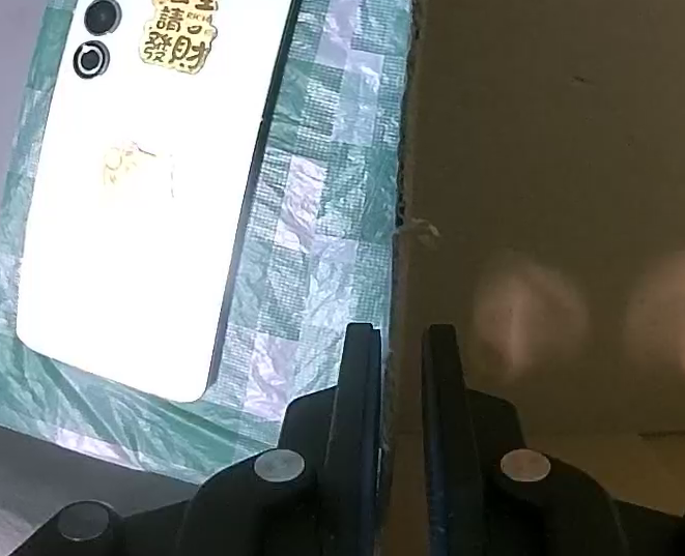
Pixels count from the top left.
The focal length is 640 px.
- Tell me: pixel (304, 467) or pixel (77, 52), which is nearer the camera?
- Pixel (304, 467)
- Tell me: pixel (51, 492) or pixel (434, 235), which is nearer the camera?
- Pixel (434, 235)
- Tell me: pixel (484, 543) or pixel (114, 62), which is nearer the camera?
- Pixel (484, 543)
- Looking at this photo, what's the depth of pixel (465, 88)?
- ~190 millimeters
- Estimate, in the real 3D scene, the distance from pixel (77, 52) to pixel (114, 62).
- ~15 millimeters
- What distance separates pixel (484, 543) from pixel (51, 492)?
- ~705 millimeters
